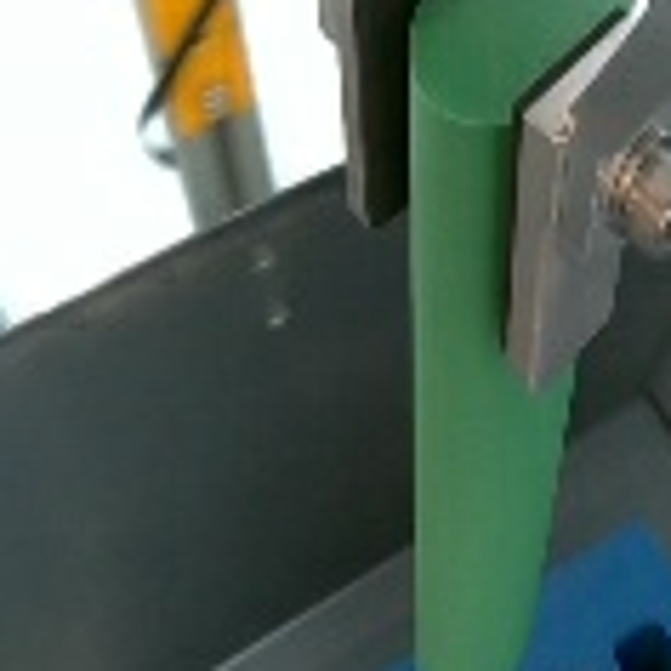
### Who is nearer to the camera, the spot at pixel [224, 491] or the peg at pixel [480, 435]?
the peg at pixel [480, 435]

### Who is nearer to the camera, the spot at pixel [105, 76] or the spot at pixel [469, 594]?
the spot at pixel [469, 594]

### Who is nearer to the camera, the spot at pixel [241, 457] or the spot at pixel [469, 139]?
the spot at pixel [469, 139]

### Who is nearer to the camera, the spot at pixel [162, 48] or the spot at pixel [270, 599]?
the spot at pixel [162, 48]

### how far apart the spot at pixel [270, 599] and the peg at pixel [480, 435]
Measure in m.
about 0.262 m

